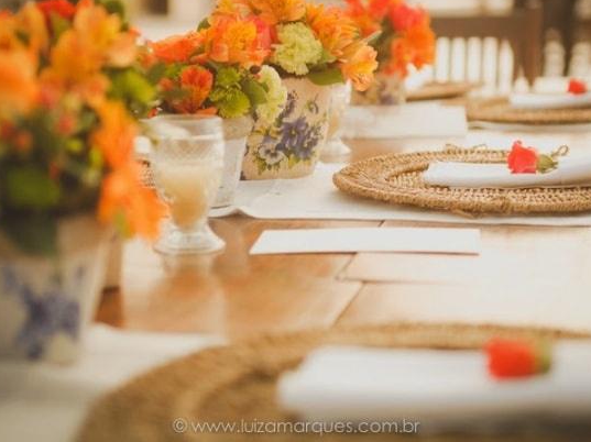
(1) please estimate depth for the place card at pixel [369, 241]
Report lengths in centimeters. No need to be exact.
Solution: Approx. 160cm.
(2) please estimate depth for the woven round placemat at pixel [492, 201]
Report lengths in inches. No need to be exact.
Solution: Approx. 68in.
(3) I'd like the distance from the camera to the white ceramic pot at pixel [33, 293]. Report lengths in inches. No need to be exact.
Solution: Approx. 46in.
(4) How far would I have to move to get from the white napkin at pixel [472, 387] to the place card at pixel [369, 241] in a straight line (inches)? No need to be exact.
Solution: Approx. 21in.
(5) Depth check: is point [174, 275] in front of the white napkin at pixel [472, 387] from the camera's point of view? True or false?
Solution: False.
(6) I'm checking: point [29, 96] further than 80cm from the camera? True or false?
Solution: True.
